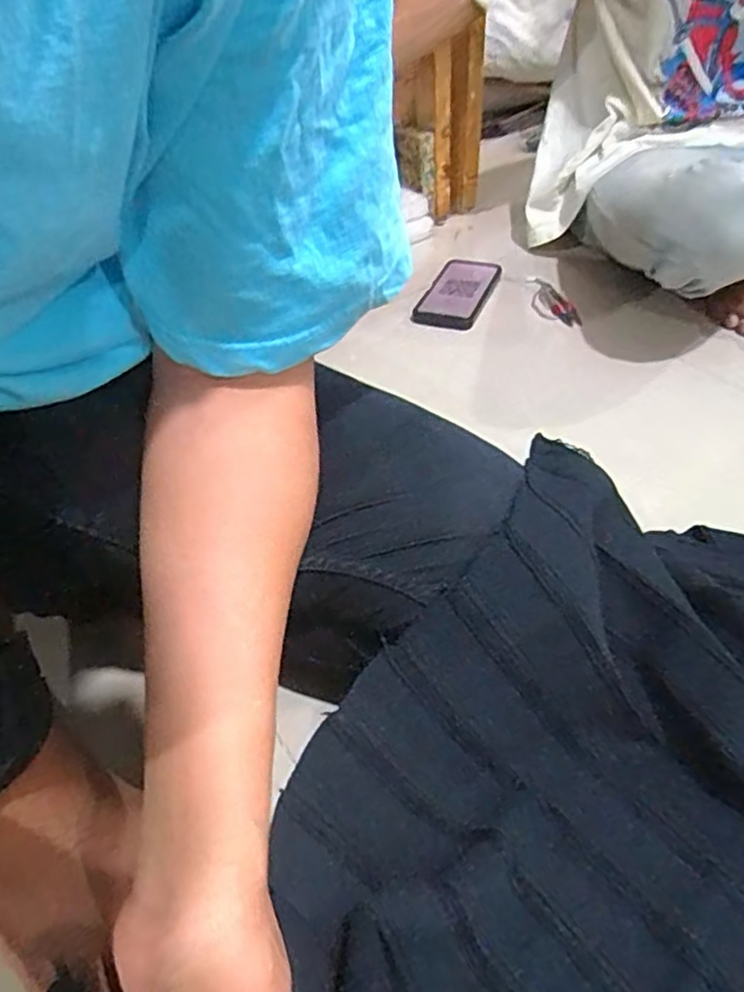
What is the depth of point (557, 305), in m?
0.864
